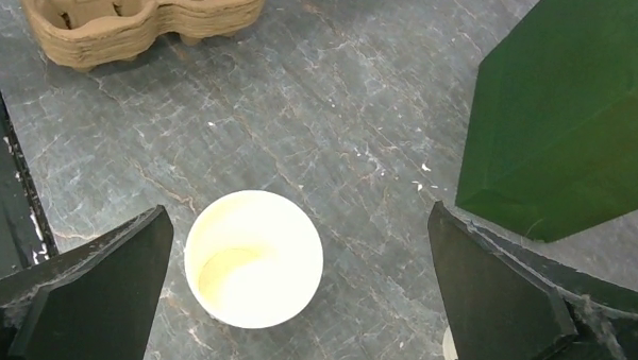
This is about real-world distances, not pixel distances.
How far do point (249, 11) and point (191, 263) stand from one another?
0.823 ft

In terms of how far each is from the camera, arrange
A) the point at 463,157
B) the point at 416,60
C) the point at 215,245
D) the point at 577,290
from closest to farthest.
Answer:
the point at 577,290, the point at 215,245, the point at 463,157, the point at 416,60

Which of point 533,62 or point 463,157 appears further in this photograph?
point 463,157

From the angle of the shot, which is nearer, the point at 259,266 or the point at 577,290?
the point at 577,290

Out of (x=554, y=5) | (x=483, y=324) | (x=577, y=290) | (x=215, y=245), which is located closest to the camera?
(x=577, y=290)

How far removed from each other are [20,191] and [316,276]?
10.10 inches

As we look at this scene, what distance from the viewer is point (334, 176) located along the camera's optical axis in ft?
1.503

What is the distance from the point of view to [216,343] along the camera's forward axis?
368 mm

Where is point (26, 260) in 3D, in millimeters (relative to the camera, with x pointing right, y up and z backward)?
(-228, -63, -350)

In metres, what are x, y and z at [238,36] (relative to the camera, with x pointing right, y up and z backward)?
(-0.088, 0.156, -0.492)

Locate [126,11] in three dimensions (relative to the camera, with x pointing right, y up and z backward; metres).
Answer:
(-0.176, 0.154, -0.407)

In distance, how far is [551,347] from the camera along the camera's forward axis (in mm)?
79

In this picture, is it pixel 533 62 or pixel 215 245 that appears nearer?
pixel 215 245

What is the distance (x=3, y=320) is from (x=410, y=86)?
50.9 cm

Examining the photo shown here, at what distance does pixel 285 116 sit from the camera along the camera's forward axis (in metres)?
0.469

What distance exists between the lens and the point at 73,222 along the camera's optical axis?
0.371 metres

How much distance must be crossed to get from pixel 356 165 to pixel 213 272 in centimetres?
17.9

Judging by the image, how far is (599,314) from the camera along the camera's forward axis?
68 millimetres

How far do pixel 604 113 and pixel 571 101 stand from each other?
4.0cm

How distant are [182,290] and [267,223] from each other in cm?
9.9

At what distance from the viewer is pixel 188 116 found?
0.438 m

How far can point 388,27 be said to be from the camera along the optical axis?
0.563 m

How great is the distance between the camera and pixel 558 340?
77 millimetres
